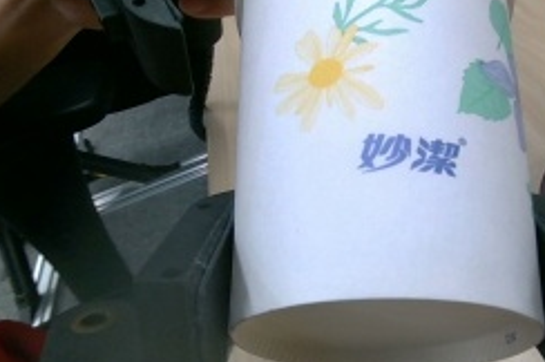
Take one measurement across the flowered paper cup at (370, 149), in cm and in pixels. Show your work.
Physical size ≈ 4.5 cm
Endpoints: (237, 149), (523, 149)
Apparent size = 523 − 237 = 286 px
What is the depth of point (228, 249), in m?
0.07
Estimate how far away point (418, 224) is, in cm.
6.1
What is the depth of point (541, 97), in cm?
27.8
